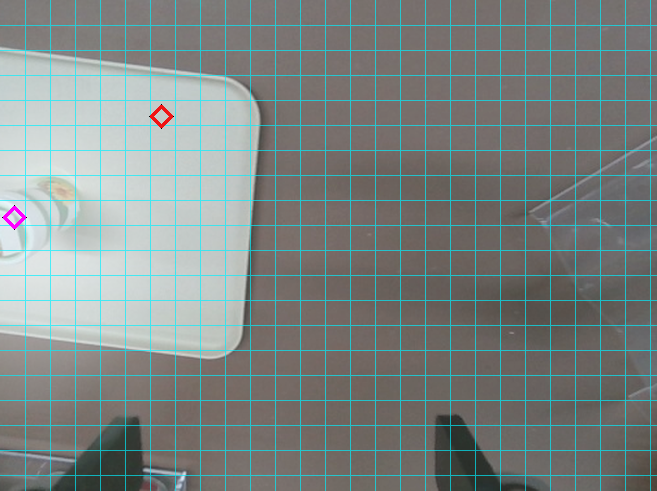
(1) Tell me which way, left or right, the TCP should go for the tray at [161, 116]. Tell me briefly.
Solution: Left!
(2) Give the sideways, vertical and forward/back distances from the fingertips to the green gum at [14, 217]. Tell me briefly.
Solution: 22.1 cm left, 4.8 cm up and 22.3 cm forward from the fingertips.
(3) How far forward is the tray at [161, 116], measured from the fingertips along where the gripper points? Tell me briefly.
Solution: Approximately 28.9 cm.
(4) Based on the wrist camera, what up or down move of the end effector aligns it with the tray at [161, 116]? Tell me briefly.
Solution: Move 12.9 cm up.
